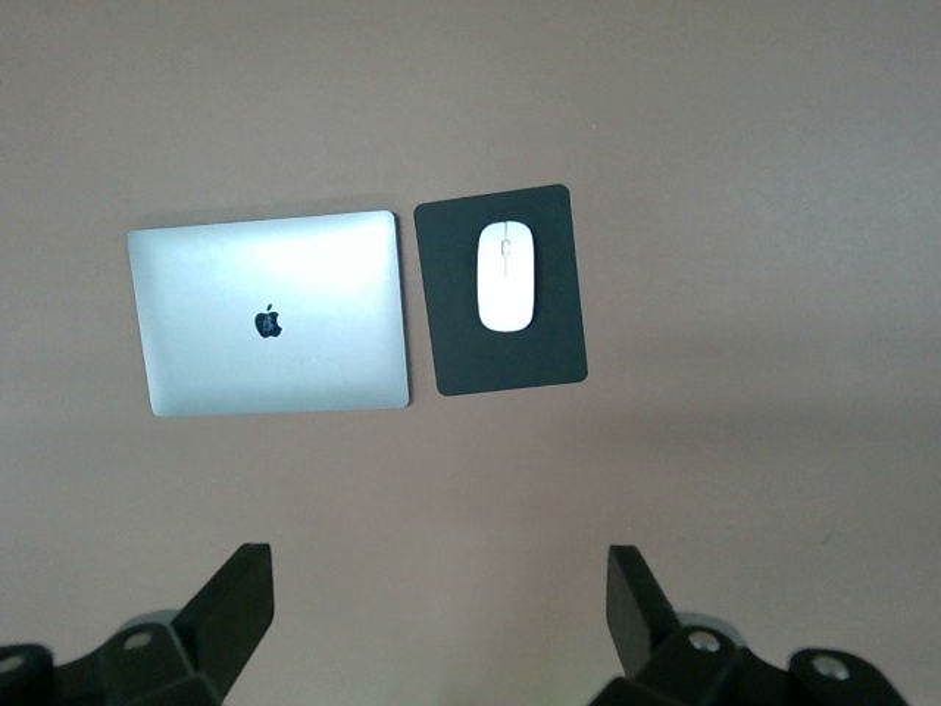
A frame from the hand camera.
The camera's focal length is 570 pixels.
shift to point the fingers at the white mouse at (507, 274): 4.3 cm to the right; 11.2 cm up
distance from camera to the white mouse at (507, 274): 58.5 cm
